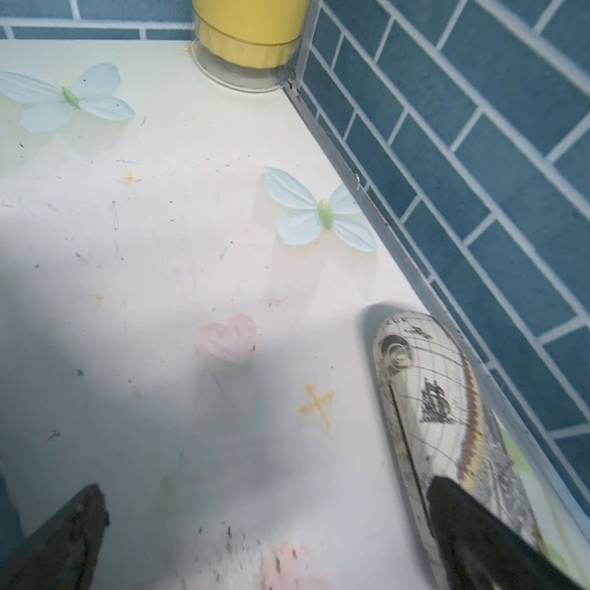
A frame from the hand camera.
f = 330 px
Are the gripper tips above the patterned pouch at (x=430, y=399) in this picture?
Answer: No.
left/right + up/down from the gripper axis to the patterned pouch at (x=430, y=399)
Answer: The gripper should go 9.6 cm to the right and 4.1 cm down.
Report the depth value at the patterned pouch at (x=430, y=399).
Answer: I'd say 18.9 cm.
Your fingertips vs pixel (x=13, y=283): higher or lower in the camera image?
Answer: In the camera image, the fingertips appear lower than pixel (x=13, y=283).
